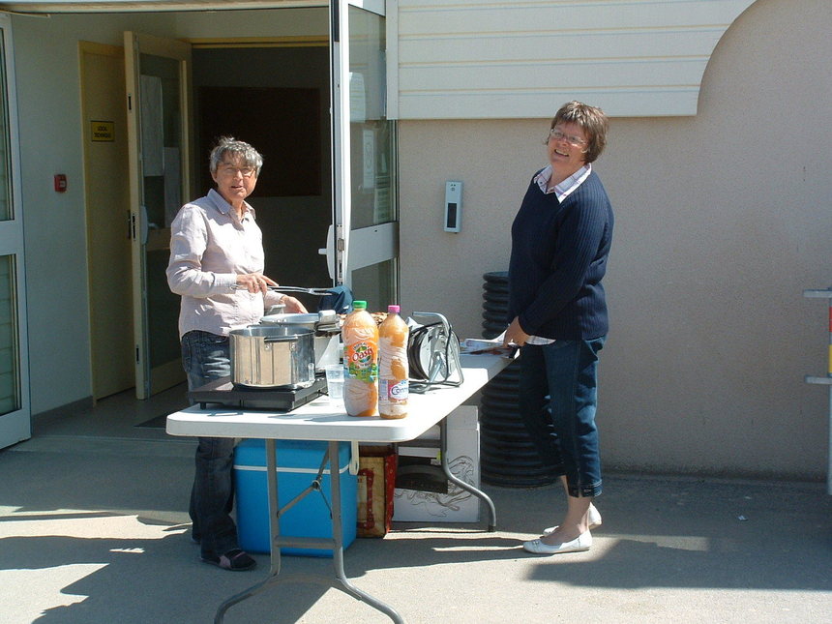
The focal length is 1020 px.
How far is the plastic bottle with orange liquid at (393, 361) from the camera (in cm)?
318.6
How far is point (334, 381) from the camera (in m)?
3.436
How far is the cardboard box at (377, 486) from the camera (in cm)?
438.7
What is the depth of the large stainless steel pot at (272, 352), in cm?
331.8
